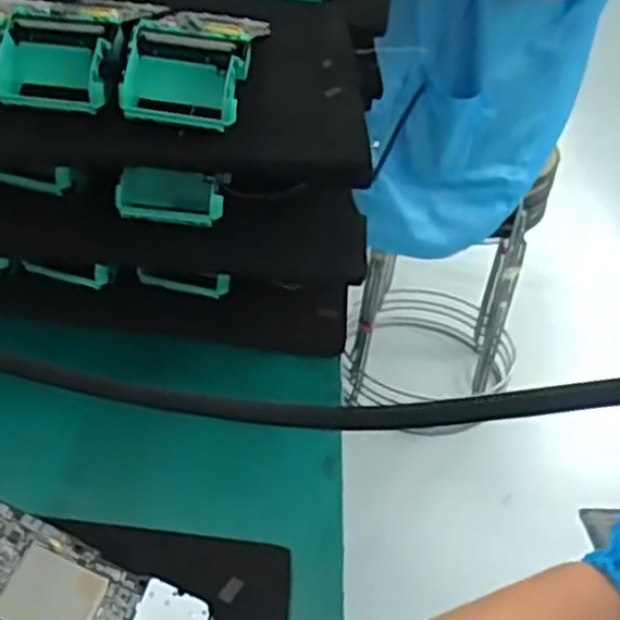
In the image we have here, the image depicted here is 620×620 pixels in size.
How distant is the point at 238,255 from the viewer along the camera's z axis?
0.520 m

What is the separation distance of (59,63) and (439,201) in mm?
809

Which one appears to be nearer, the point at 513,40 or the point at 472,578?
the point at 513,40

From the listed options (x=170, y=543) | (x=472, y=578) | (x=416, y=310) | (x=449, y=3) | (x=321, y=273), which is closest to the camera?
(x=170, y=543)

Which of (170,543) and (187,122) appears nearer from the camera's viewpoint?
(170,543)

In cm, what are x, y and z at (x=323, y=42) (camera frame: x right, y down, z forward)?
(0.9, -19.5, 58.8)

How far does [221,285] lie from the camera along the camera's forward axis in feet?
1.849

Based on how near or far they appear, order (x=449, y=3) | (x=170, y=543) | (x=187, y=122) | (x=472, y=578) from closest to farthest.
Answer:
(x=170, y=543) → (x=187, y=122) → (x=449, y=3) → (x=472, y=578)

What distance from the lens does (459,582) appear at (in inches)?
58.99

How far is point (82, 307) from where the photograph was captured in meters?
0.562

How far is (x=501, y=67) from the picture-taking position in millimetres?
1132

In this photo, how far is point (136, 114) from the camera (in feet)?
1.533

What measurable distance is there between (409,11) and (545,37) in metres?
0.235

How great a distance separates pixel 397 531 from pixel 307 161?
116.6 centimetres

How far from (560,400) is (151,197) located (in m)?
0.433

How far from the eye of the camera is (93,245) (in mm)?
520

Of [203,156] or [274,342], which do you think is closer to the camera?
[203,156]

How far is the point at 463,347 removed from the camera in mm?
1862

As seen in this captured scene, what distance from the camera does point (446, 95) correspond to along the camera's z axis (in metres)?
1.119

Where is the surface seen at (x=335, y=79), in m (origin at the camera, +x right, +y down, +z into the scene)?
(0.017, -0.159, 0.555)

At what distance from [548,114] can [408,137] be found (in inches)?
8.81

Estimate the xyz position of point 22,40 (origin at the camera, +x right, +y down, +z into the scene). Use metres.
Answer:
(-0.183, -0.171, 0.494)

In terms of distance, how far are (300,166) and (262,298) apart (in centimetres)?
12.7
